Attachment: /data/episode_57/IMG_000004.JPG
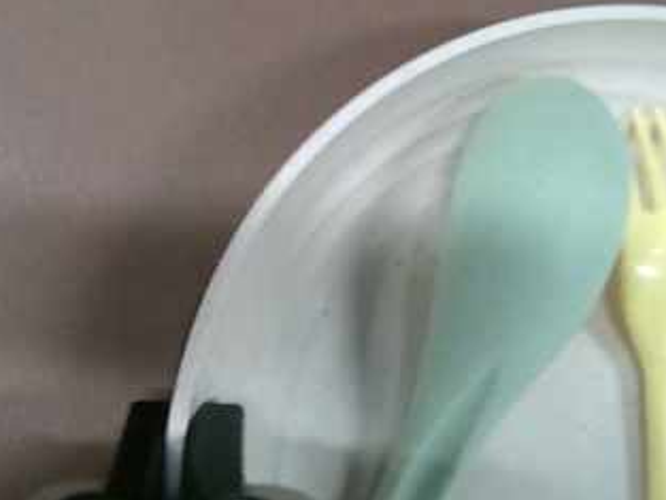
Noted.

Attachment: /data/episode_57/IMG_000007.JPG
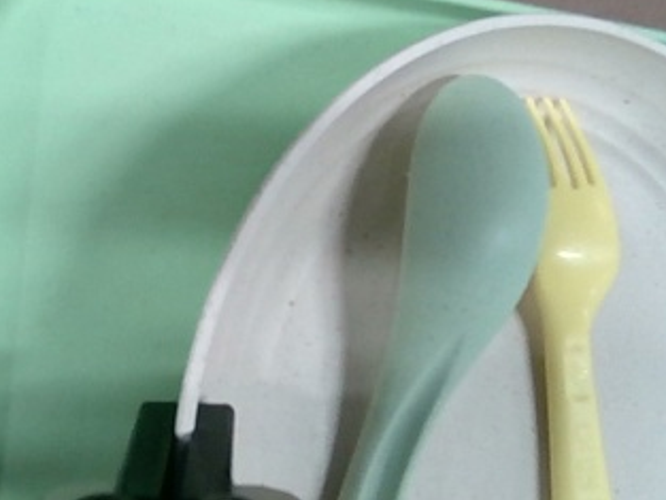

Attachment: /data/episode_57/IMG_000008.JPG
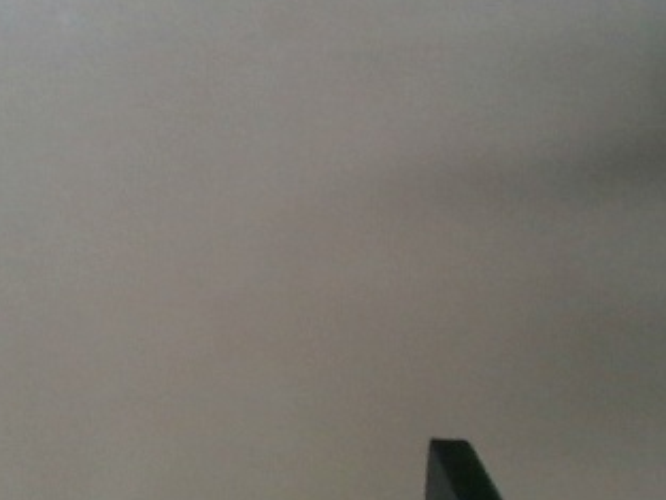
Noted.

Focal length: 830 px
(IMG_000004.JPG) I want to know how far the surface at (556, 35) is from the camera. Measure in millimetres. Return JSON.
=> {"answer_mm": 167}
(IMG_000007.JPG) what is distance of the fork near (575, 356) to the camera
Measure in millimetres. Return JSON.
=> {"answer_mm": 231}
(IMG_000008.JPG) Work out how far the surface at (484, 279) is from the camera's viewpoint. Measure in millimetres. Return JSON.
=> {"answer_mm": 645}
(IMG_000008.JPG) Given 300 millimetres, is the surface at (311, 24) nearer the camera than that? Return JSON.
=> {"answer": false}
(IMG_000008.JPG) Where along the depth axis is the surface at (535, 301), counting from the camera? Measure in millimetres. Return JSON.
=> {"answer_mm": 653}
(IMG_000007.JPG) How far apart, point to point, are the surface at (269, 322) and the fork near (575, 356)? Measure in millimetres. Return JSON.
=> {"answer_mm": 85}
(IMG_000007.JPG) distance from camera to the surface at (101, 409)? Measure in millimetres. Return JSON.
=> {"answer_mm": 201}
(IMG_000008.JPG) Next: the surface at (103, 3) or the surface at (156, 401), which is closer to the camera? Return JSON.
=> {"answer": "surface at (103, 3)"}
